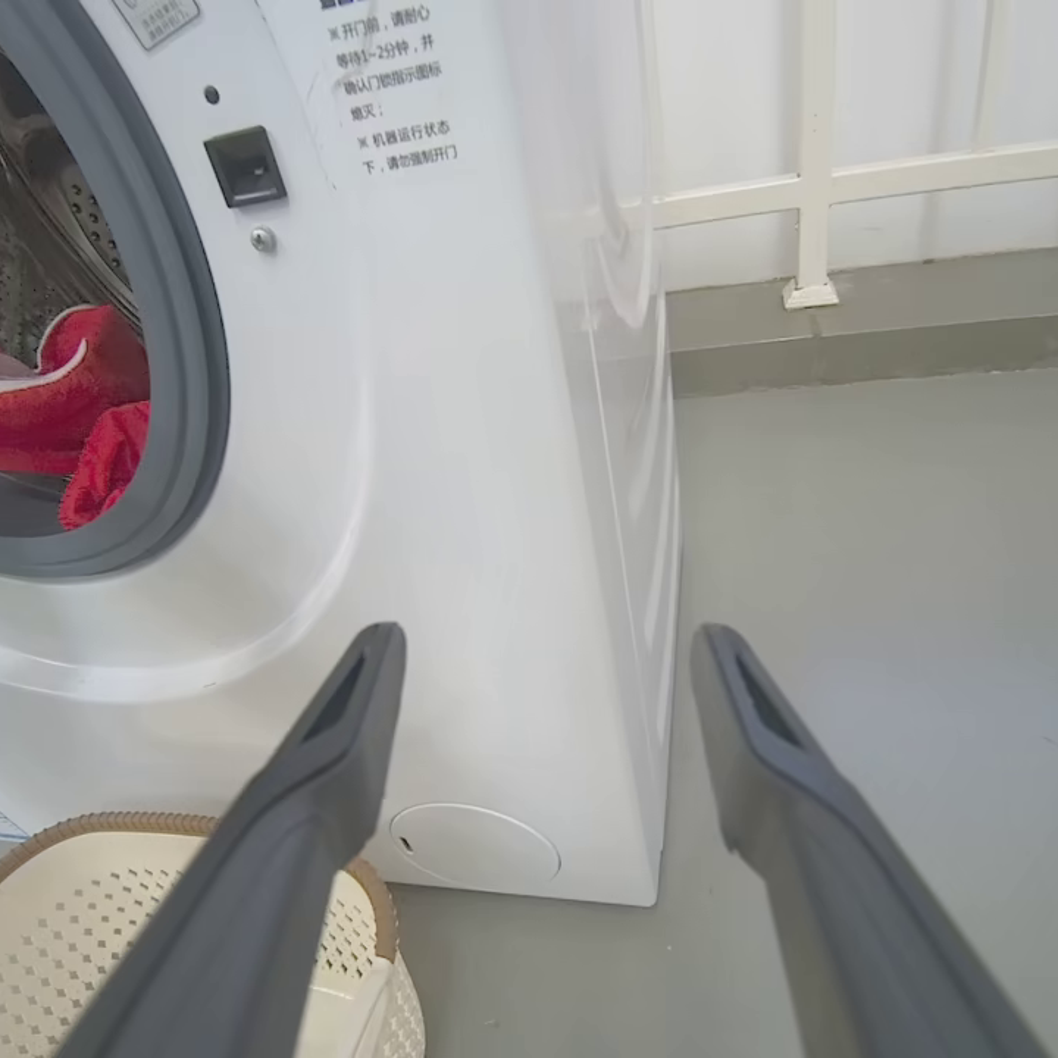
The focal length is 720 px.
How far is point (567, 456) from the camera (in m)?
0.241
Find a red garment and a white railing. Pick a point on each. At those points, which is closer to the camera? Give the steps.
Red garment: at (116, 443), depth: about 34.7 cm
White railing: at (873, 181), depth: about 82.6 cm
Compare the depths: 34.7 < 82.6
Answer: red garment
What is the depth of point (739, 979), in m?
0.404
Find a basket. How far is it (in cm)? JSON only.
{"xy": [71, 894], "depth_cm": 43.0}
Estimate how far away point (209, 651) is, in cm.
37.1
